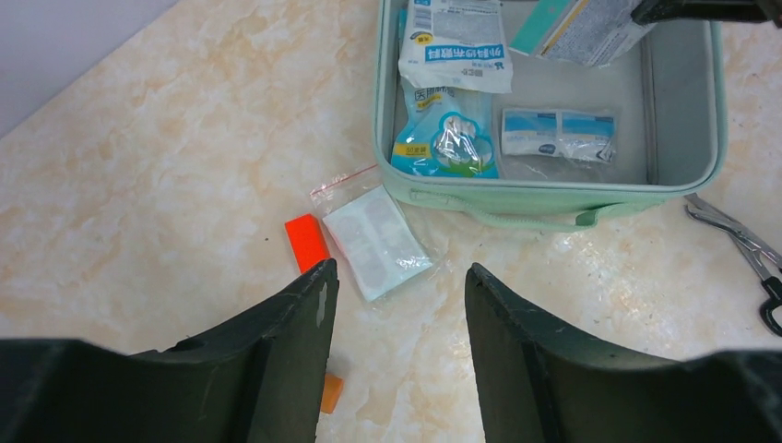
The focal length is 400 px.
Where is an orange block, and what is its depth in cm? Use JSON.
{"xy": [305, 234], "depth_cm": 35.1}
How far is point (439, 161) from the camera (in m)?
0.347
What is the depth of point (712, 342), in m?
0.336
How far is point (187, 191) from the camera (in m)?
0.393
